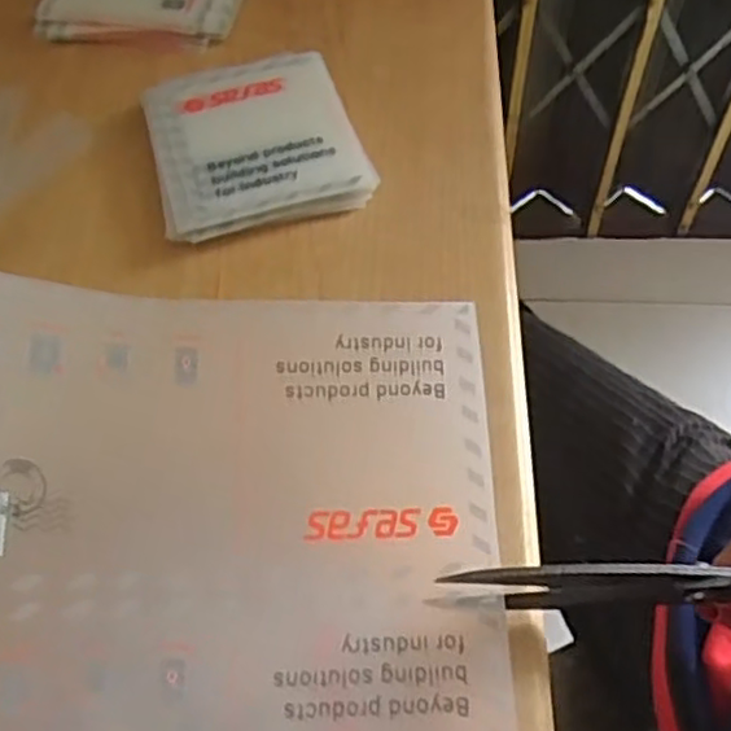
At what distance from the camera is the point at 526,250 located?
1327mm

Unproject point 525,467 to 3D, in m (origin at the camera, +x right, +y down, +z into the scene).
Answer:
(0.067, 0.042, 0.338)

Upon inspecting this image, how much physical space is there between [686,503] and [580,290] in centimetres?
82.6

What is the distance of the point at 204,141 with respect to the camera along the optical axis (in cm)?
41.2

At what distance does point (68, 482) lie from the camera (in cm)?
28.8

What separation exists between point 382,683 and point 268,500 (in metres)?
0.074

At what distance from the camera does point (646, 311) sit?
1.271m

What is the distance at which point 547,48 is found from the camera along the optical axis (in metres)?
1.070

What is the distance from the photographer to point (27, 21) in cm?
49.2

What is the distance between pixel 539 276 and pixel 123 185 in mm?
969

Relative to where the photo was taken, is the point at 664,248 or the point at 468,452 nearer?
the point at 468,452

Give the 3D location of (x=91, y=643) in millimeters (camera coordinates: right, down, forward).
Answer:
(-92, 93, 278)

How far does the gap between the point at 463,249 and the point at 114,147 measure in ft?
0.660

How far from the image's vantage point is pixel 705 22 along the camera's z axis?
3.624 ft

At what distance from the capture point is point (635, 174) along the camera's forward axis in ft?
4.276

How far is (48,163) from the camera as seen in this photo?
17.09 inches

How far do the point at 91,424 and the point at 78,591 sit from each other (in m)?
0.057

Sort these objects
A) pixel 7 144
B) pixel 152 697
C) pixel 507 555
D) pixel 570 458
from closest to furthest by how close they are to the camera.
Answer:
pixel 152 697 < pixel 507 555 < pixel 7 144 < pixel 570 458

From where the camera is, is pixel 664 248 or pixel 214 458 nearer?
pixel 214 458

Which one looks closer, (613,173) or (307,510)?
(307,510)

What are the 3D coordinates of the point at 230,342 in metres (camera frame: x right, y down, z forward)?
(-0.053, -0.009, 0.313)

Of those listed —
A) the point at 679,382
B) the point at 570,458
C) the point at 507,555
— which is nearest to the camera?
the point at 507,555

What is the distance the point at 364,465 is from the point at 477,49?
0.286m
